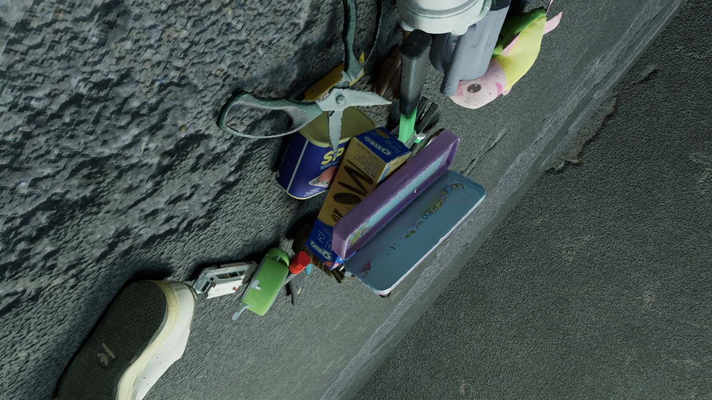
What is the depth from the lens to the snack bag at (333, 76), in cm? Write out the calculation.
Edge pixels: (302, 99), (363, 68)
True size parallel to the image plane ≈ 7.9 cm
Size in the image = √((363 − 302)² + (99 − 68)²) = 68 px
Focal length ≈ 510 px
Distance from the camera = focal length × true size ÷ size in the image = 510 × 7.9 ÷ 68 = 59.2 cm
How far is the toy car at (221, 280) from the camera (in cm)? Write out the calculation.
Edge pixels: (192, 285), (252, 273)
True size parallel to the image plane ≈ 8.4 cm
Size in the image = √((252 − 192)² + (285 − 273)²) = 61 px
Distance from the camera = focal length × true size ÷ size in the image = 510 × 8.4 ÷ 61 = 70.2 cm
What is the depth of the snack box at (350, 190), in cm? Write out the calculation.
Edge pixels: (389, 132), (313, 253)
True size parallel to the image plane ≈ 18.7 cm
Size in the image = √((389 − 313)² + (253 − 132)²) = 143 px
Distance from the camera = focal length × true size ÷ size in the image = 510 × 18.7 ÷ 143 = 66.7 cm
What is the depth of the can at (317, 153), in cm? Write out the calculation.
Edge pixels: (356, 108), (289, 195)
True size parallel to the image plane ≈ 13.8 cm
Size in the image = √((356 − 289)² + (195 − 108)²) = 110 px
Distance from the camera = focal length × true size ÷ size in the image = 510 × 13.8 ÷ 110 = 64.0 cm
